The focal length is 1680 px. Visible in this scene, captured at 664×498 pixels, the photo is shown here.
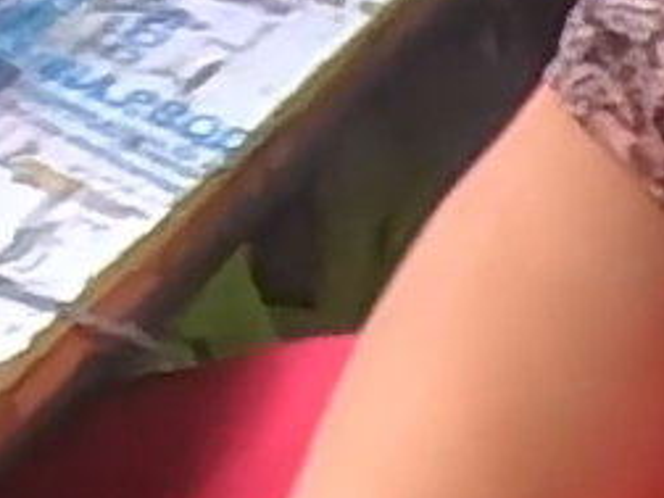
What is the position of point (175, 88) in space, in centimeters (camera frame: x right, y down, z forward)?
(-5.5, -5.6, 58.1)

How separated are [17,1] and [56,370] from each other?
0.172 m

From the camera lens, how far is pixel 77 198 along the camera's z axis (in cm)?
53.7

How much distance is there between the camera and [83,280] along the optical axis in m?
0.512

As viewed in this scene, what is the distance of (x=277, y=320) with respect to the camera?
3.596ft

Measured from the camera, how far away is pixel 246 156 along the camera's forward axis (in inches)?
21.88

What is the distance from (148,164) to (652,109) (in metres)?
0.241

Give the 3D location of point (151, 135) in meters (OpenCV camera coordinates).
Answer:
(-0.061, -0.038, 0.562)

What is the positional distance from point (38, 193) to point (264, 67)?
0.104 m

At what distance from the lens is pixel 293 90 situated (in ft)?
1.902

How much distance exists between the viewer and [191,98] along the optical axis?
0.578m

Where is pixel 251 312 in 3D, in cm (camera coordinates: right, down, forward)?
(-5.1, 4.0, 106.9)

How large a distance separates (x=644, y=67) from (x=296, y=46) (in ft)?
0.900

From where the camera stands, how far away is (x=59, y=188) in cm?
53.9

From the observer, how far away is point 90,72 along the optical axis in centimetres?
58.6

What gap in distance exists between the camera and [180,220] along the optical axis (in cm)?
53.6

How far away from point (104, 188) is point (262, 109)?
2.72 inches
